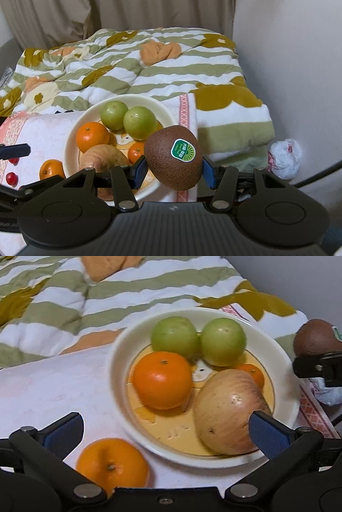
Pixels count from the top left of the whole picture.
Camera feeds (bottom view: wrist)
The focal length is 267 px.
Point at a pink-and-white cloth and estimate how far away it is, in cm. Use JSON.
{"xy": [17, 391], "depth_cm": 26.5}
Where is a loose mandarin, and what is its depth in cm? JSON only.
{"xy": [112, 466], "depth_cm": 17.8}
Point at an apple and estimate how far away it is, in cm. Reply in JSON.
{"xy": [225, 410], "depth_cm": 19.8}
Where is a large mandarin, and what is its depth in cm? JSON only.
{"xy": [163, 380], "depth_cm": 23.7}
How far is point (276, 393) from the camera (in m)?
0.278
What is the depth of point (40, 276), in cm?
73.6
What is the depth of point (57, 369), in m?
0.294
